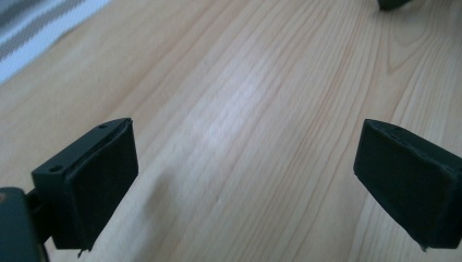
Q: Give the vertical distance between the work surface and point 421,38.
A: 0.000 m
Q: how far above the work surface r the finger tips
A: 0.019 m
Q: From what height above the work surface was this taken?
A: 0.121 m
